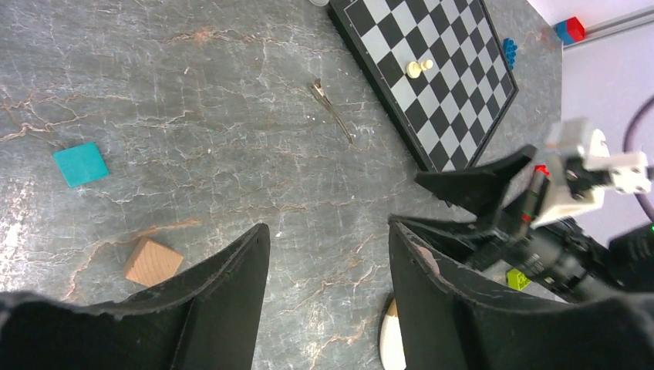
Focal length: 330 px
From the end effector fingertips to the teal cube located at (81,164) it is 188 millimetres.
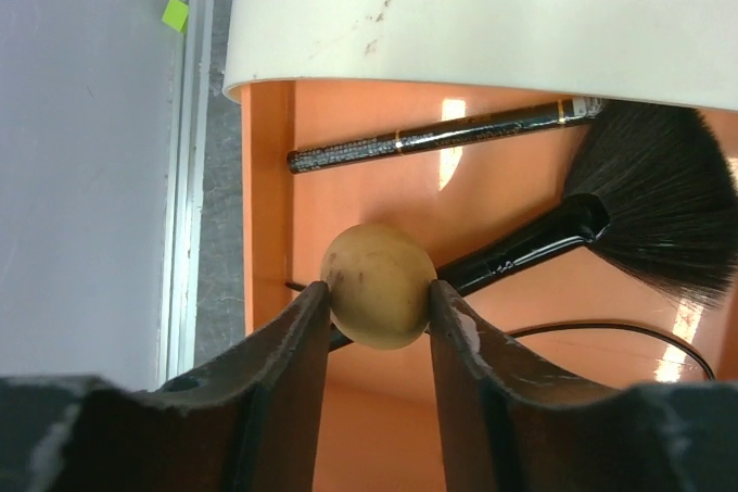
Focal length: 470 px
From the end effector fingertips to the black fan brush located at (654,199) it is 95 millimetres.
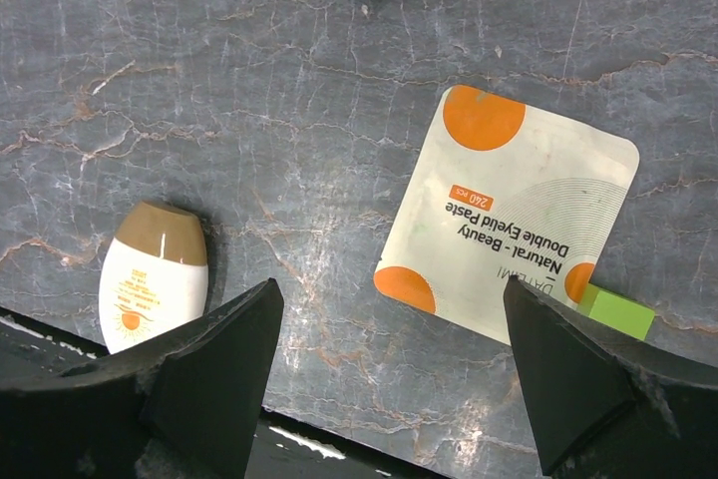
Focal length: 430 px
From the end effector fingertips to the sachet located at (505,215) it is 88 millimetres.
